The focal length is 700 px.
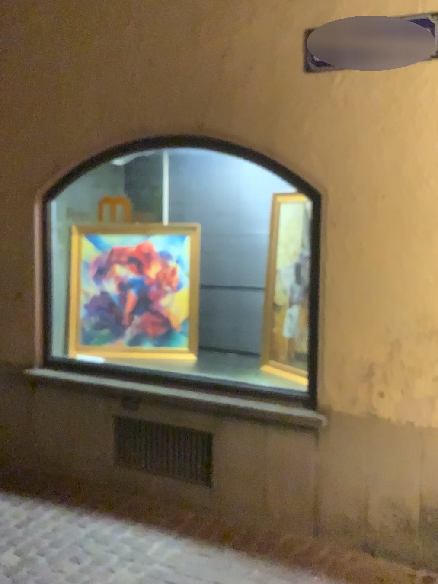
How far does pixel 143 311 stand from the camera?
15.7ft

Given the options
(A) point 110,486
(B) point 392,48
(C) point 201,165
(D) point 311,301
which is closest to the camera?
(B) point 392,48

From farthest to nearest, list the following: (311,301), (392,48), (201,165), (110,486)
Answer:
(201,165) → (110,486) → (311,301) → (392,48)

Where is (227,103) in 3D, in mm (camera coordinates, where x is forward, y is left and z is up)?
(3749, -46, 1018)

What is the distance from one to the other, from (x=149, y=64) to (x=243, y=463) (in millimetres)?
2303

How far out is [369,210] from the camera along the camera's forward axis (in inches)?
134

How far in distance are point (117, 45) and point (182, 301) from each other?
1.70 meters

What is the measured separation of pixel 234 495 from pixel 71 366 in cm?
136

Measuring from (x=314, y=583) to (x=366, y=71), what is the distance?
240cm

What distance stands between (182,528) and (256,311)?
1535 millimetres

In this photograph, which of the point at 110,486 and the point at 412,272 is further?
the point at 110,486

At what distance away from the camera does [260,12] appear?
362 cm

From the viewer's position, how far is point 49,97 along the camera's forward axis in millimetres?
4342

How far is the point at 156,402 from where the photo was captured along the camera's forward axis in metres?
4.10

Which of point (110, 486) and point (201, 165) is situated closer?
point (110, 486)

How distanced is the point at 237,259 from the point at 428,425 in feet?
6.41

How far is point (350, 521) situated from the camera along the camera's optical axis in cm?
359

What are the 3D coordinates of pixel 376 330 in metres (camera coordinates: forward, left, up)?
(3.45, -0.77, -0.19)

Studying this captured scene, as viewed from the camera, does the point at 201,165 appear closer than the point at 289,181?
No

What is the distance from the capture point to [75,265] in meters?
4.79

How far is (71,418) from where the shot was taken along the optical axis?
4.45 m

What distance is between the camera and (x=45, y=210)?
448cm

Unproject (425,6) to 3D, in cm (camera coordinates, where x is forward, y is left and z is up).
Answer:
(319, -96, 132)
